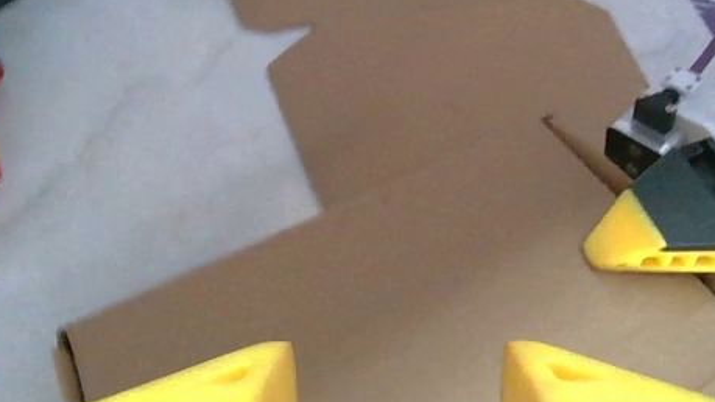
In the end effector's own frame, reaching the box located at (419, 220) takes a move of 0.5 in right, 3.9 in down and 7.7 in forward.
